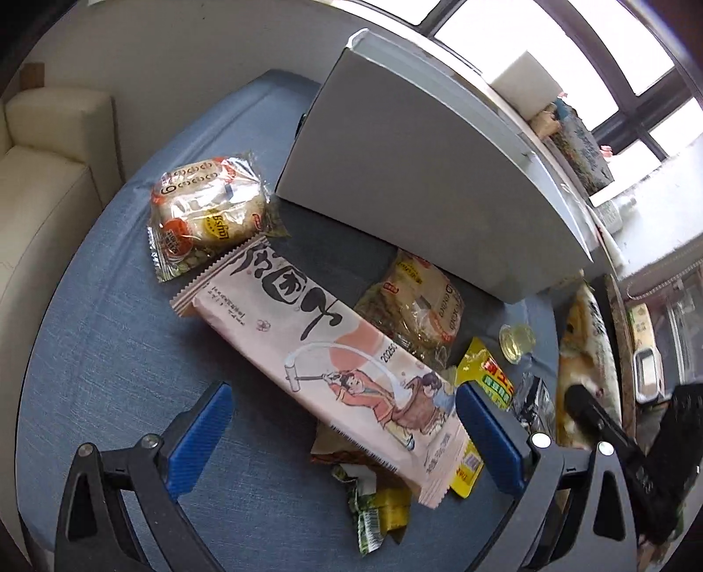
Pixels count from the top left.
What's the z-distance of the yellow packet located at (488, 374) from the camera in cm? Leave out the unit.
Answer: 20.7
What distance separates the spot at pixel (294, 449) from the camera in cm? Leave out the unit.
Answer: 14.0
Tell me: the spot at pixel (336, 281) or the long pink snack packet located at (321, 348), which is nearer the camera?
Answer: long pink snack packet located at (321, 348)
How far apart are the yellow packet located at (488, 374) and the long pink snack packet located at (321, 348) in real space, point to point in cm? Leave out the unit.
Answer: 16.0
